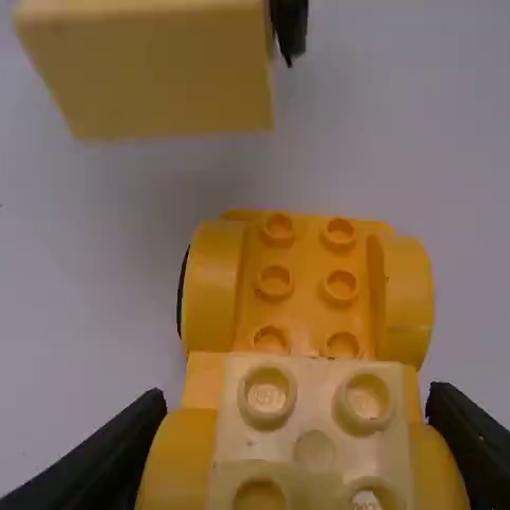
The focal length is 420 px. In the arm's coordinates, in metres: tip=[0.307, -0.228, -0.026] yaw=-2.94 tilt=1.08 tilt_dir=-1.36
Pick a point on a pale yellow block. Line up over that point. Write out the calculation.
Pale yellow block: pixel (315, 426)
Where the gripper would land: (299, 409)
Error right in the picture ~ 0.003 m
Error up in the picture ~ -0.010 m
Picture right, in the arm's axes = (cos(yaw), sin(yaw)) = (cos(-2.94), sin(-2.94)) = (-0.980, -0.200)
Picture up, in the arm's axes = (-sin(yaw), cos(yaw)) = (0.200, -0.980)
Move = error right * picture right + error up * picture up = 0.003 * (-0.980, -0.200) + (-0.010) * (0.200, -0.980) = (-0.005, 0.009) m
Target = tip + move = (0.307, -0.228) + (-0.005, 0.009) = (0.302, -0.219) m
Length of the move = sqrt((-0.005)**2 + 0.009**2) = 0.010 m
Lined up to begin with (within 0.02 m)? 0.010 < 0.02, so yes
